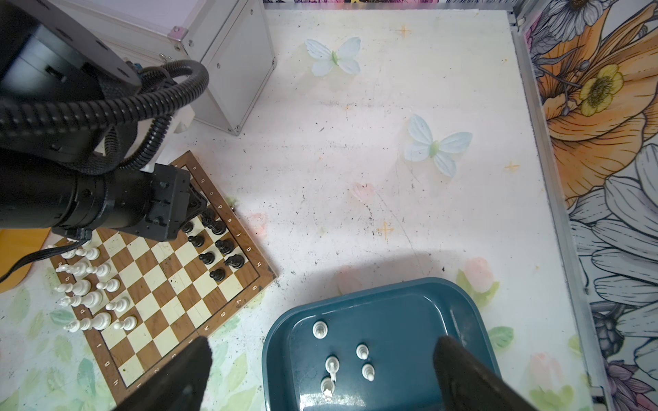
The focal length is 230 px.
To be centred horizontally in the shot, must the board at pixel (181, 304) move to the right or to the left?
right
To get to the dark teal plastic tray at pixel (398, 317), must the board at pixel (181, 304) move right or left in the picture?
right
